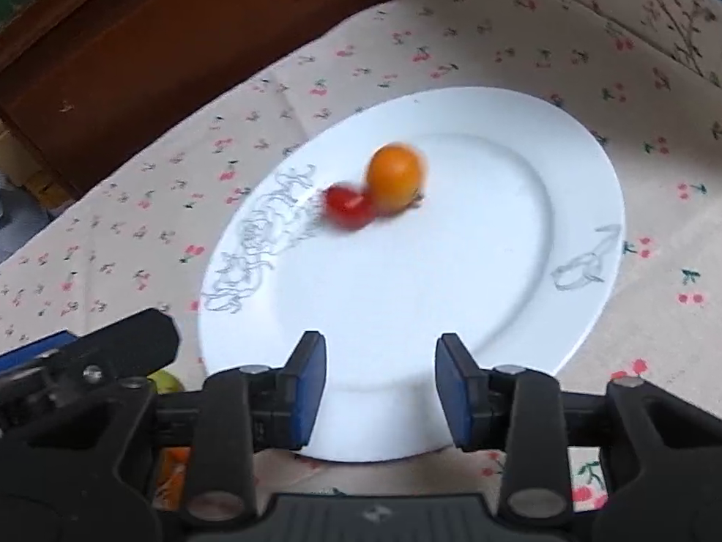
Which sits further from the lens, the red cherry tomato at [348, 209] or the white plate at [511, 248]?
It's the red cherry tomato.
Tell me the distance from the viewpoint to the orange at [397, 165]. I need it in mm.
248 mm from the camera.
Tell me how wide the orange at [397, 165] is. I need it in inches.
About 1.1 in, judging by the image.
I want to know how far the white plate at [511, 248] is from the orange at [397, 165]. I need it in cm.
Roughly 6.4 cm.
